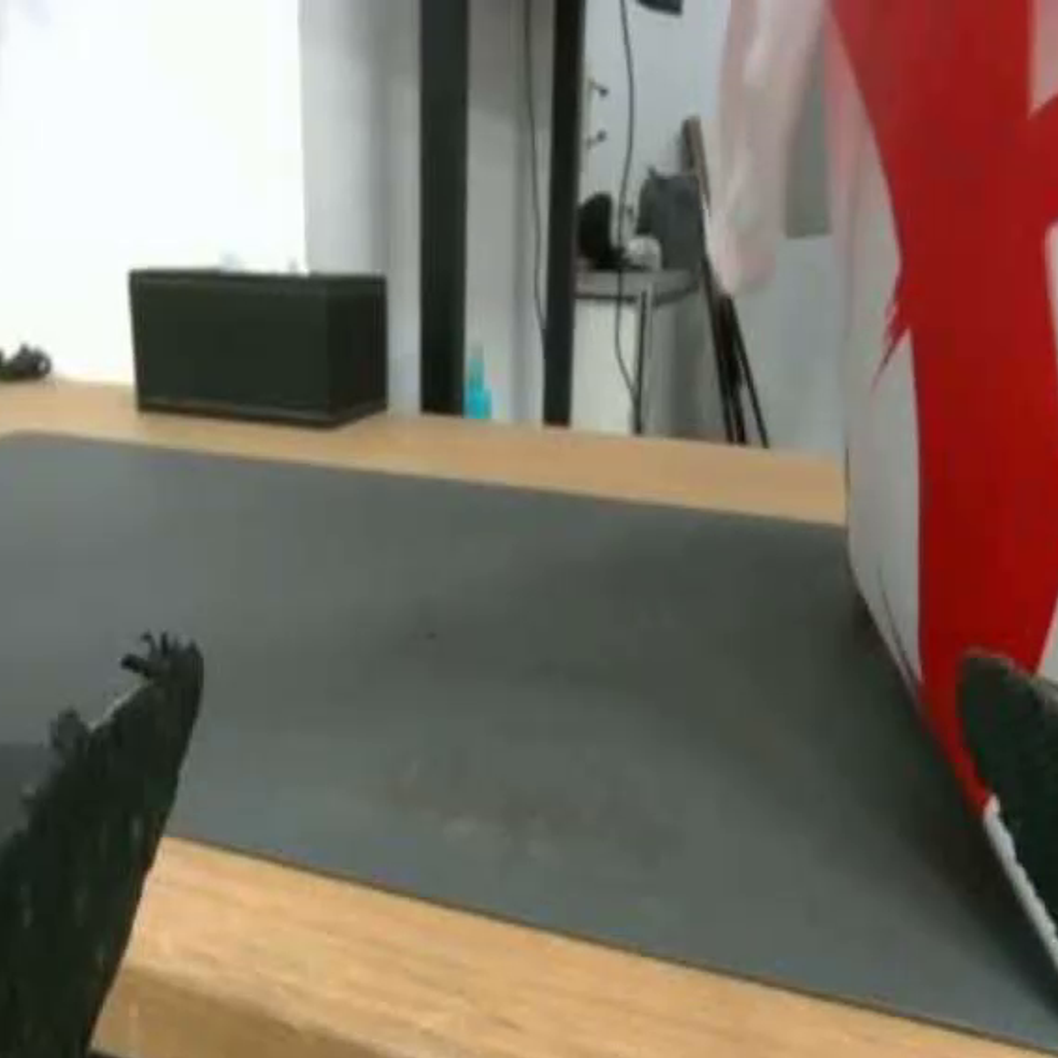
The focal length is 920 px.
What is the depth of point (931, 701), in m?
0.27
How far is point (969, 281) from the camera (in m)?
0.23
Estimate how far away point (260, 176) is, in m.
0.90
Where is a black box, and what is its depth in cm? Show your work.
Pixel: (228, 343)
Edge pixels: (133, 343), (385, 351)
Apparent span = √((385 - 133)² + (351 - 343)²) = 252 px
Actual span ≈ 22.8 cm
Depth = focal length · actual span / apparent span = 920 · 22.8 / 252 = 83.2 cm
